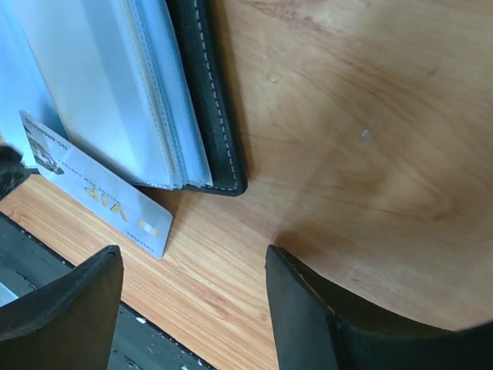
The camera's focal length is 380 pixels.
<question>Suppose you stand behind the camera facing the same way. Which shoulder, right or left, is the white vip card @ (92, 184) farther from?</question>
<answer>right</answer>
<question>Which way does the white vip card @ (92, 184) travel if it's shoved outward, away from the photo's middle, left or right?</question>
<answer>left</answer>
